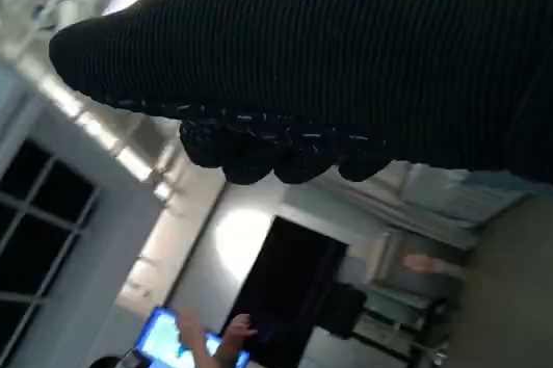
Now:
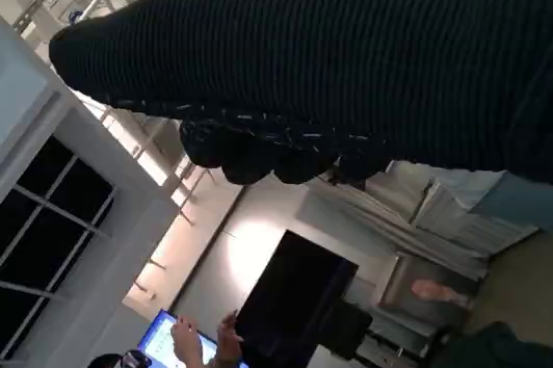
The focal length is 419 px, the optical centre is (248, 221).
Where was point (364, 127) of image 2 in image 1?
on the gripper
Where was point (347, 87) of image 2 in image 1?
on the gripper
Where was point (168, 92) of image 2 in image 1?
on the gripper
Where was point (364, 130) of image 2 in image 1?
on the gripper
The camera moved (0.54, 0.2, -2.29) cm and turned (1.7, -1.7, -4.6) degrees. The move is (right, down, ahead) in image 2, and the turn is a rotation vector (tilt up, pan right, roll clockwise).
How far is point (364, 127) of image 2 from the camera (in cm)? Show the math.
Same point in image 1: it moves with the camera, so can't triangulate
Depth by eye: about 6.7 cm
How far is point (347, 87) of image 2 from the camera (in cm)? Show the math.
Same point in image 1: it moves with the camera, so can't triangulate
Depth by eye: about 6.5 cm
